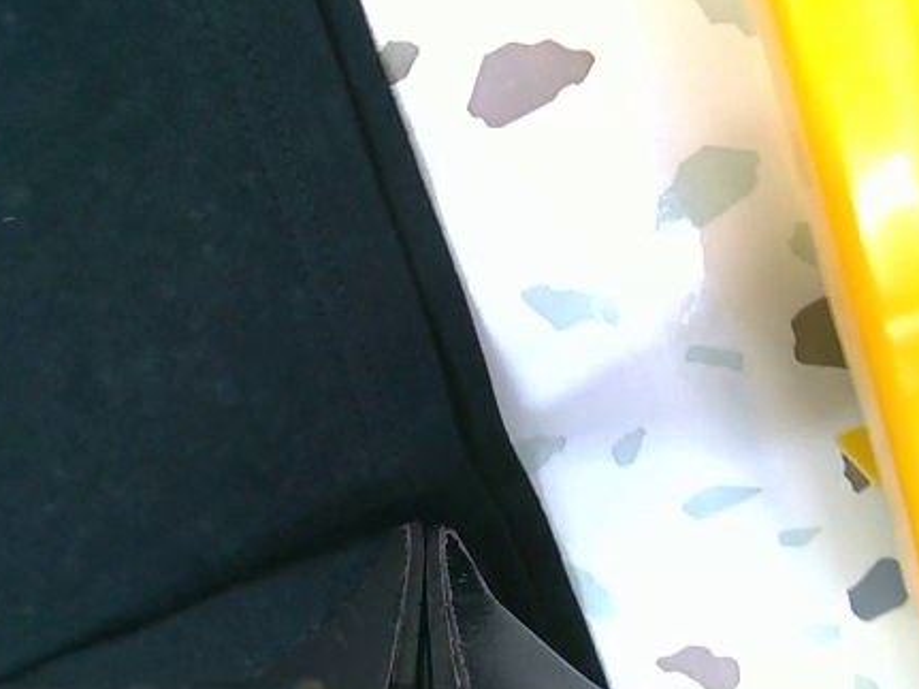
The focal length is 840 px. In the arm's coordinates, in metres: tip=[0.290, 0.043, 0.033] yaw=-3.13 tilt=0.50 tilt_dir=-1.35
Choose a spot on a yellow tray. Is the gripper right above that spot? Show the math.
Yellow tray: at (868, 7)
Going straight down, the gripper lands at: (439, 493)
Offset right in the picture ≈ 0.047 m
Offset up in the picture ≈ 0.081 m
Picture right, in the arm's axes = (cos(yaw), sin(yaw)) = (cos(-3.13), sin(-3.13)) = (-1.000, -0.012)
Picture up, in the arm's axes = (-sin(yaw), cos(yaw)) = (0.012, -1.000)
Move = offset right · picture right + offset up · picture up = 0.047 · (-1.000, -0.012) + 0.081 · (0.012, -1.000) = (-0.046, -0.082) m
Target = tip + move = (0.290, 0.043) + (-0.046, -0.082) = (0.244, -0.039) m
Distance to move = √((-0.046)² + (-0.082)²) = 0.094 m
Lined up (within 0.02 m)? 0.094 ≥ 0.02, so no
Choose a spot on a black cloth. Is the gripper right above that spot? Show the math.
Black cloth: at (105, 340)
Going straight down, the gripper lands at: (439, 493)
Offset right in the picture ≈ -0.066 m
Offset up in the picture ≈ 0.031 m
Picture right, in the arm's axes = (cos(yaw), sin(yaw)) = (cos(-3.13), sin(-3.13)) = (-1.000, -0.012)
Picture up, in the arm's axes = (-sin(yaw), cos(yaw)) = (0.012, -1.000)
Move = offset right · picture right + offset up · picture up = -0.066 · (-1.000, -0.012) + 0.031 · (0.012, -1.000) = (0.066, -0.030) m
Target = tip + move = (0.290, 0.043) + (0.066, -0.030) = (0.356, 0.013) m
Distance to move = √(0.066² + (-0.030)²) = 0.072 m
Lined up (within 0.02 m)? 0.072 ≥ 0.02, so no
